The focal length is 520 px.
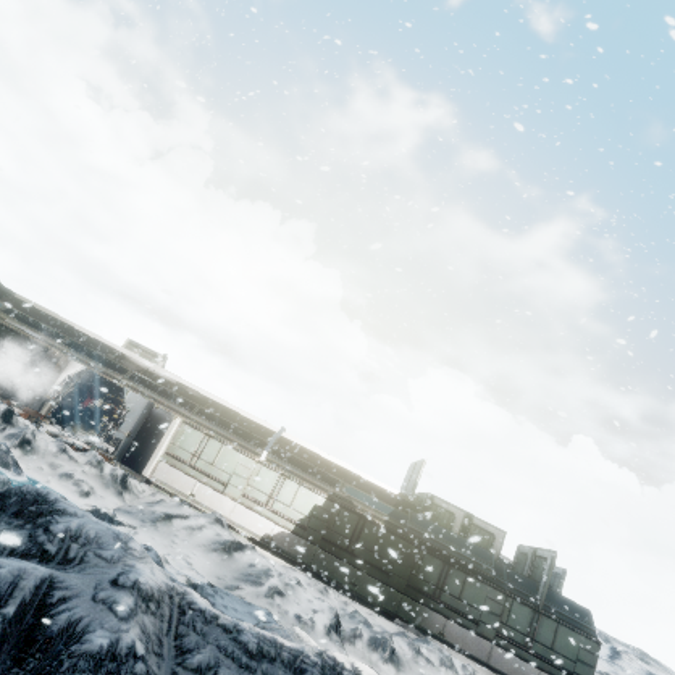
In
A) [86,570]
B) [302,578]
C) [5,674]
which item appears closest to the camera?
[5,674]

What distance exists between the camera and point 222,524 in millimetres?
18619

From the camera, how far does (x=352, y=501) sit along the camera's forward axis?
72.8ft

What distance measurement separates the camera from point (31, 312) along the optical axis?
2519 centimetres

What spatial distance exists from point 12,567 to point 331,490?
17.7 metres

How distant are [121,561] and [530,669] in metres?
19.3

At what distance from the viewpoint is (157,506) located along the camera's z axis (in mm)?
18340

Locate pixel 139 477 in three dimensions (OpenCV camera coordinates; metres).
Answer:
(-7.99, 5.57, 20.52)

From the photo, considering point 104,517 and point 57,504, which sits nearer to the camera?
point 57,504

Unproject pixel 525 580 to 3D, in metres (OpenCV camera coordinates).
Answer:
(7.40, 9.70, 22.36)

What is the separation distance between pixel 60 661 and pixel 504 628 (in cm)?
1998

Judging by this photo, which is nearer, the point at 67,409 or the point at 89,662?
the point at 89,662

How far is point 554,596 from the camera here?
22261 mm

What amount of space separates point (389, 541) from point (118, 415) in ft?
53.9

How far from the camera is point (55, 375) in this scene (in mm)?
21745

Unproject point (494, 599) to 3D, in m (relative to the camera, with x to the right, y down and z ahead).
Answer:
(5.83, 9.91, 21.09)

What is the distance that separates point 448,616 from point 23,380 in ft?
65.1

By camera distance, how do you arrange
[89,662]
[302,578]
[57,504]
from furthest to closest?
[302,578] > [57,504] > [89,662]

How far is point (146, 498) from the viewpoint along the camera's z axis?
19377mm

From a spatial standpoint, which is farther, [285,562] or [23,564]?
[285,562]

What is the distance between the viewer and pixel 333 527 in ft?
69.8

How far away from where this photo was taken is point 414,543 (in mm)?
21396

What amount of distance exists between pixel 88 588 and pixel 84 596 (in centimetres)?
17
